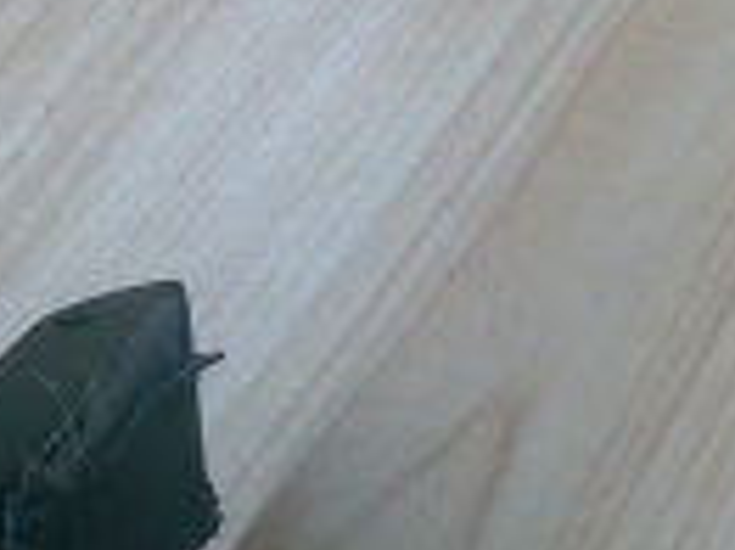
foreground pick, pixel (423, 2) vs pixel (502, 390) = pixel (502, 390)
foreground pick, pixel (53, 204) vs pixel (75, 496) = pixel (75, 496)
sensor-to-pixel (676, 143) distance (inches) = 5
depth at pixel (361, 137) (inches) = 5
pixel (687, 289) z-depth (inches) = 5
